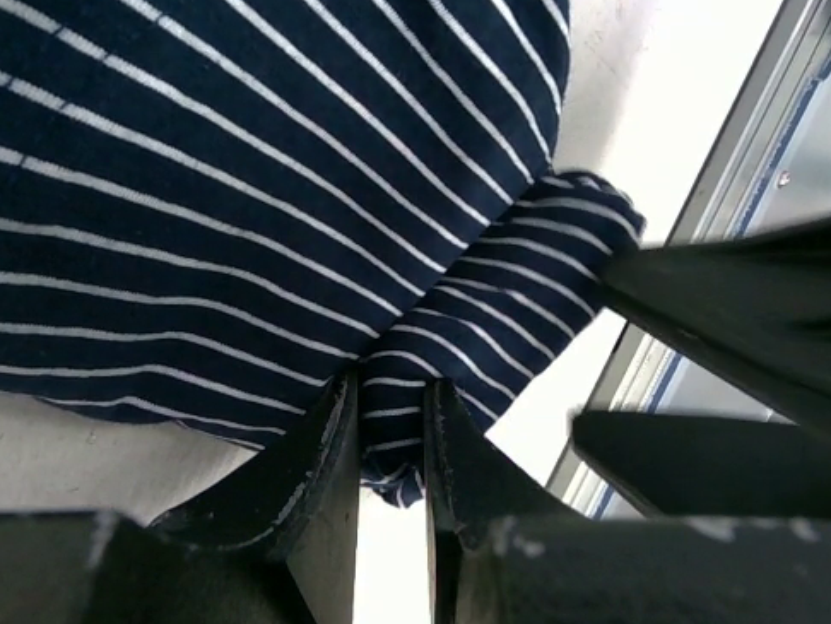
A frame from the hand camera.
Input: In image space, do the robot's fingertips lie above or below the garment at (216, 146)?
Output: Below.
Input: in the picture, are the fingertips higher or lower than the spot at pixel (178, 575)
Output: Higher.
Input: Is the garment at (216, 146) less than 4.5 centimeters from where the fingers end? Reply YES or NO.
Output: NO.
